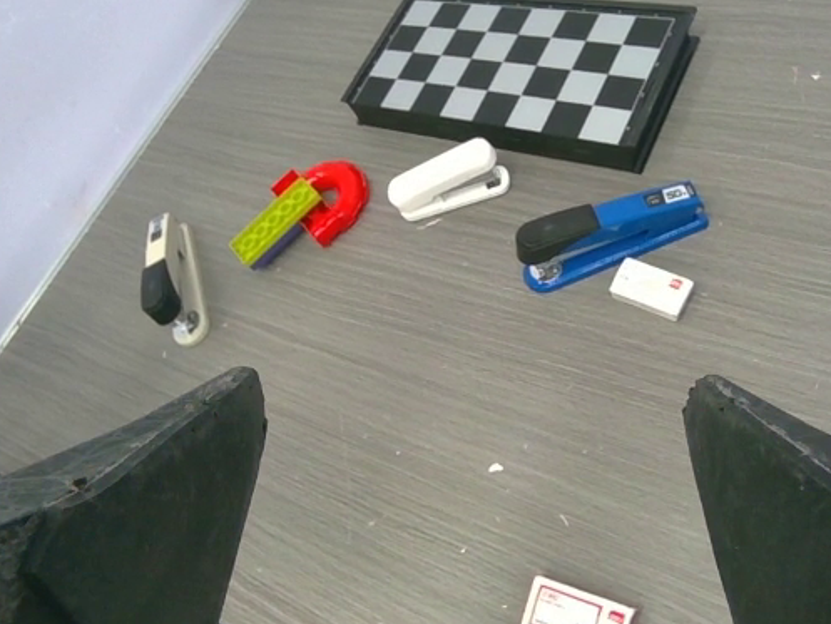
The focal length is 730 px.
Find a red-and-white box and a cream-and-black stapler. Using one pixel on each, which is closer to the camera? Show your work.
Red-and-white box: at (572, 618), depth ≈ 45.9 cm
Cream-and-black stapler: at (174, 303), depth ≈ 67.2 cm
Comparison: 45.9 < 67.2
Closer to the camera: red-and-white box
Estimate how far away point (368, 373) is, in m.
0.614
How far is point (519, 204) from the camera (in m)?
0.641
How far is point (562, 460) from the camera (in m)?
0.524
